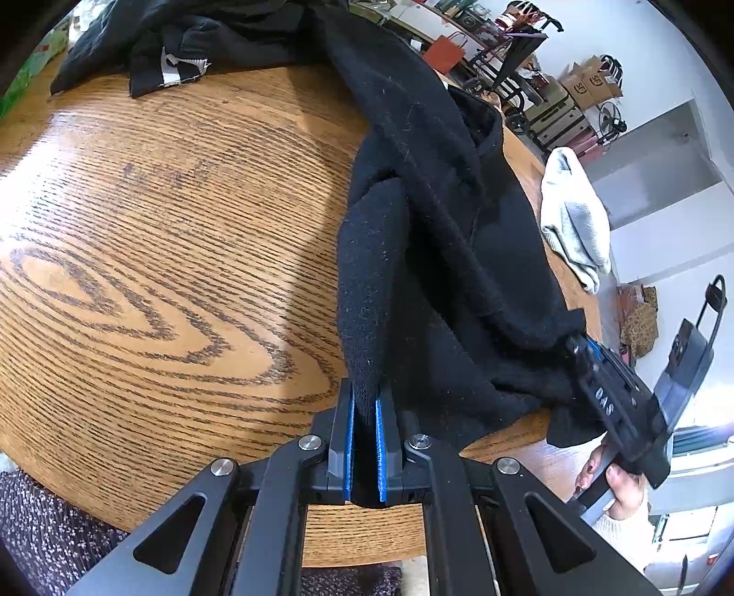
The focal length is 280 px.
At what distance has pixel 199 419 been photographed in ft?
0.356

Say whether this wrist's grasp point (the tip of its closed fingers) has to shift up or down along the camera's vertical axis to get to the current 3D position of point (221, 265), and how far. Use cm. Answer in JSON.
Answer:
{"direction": "up", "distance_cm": 6.0}

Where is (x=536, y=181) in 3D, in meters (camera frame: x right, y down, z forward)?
(0.324, -0.252, 0.418)

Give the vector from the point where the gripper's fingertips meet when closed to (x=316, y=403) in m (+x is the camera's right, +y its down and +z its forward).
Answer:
(-0.023, 0.009, 0.008)

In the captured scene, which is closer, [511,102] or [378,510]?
[378,510]

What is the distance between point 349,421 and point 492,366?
0.133 metres

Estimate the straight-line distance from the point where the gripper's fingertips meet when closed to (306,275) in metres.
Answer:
0.067

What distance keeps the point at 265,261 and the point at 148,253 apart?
6.4cm

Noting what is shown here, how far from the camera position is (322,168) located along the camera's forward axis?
17.5 centimetres

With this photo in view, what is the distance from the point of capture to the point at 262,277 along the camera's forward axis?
0.139 meters

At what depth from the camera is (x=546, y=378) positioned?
192 millimetres

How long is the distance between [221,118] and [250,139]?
0.103 feet

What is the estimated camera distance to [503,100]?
59.69 inches

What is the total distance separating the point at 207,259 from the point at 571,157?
0.580m

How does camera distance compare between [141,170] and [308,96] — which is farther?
[308,96]

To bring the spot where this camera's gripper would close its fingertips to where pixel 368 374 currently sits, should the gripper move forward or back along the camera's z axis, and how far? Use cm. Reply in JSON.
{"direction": "back", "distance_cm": 2.7}

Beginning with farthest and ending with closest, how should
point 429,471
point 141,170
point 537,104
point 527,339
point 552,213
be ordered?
point 537,104 → point 552,213 → point 527,339 → point 141,170 → point 429,471

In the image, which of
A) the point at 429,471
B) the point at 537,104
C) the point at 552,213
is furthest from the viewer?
the point at 537,104

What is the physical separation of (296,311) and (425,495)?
0.108 metres

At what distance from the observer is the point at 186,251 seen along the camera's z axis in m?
0.122

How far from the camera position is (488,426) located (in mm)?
169

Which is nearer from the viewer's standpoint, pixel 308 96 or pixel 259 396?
pixel 259 396

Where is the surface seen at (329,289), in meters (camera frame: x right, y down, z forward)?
(-0.018, -0.015, 0.156)

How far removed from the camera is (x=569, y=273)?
37.0 cm

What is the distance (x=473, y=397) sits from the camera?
0.160 meters

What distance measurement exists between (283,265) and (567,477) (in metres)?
0.381

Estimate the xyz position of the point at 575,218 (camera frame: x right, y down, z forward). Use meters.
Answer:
(0.346, -0.158, 0.350)
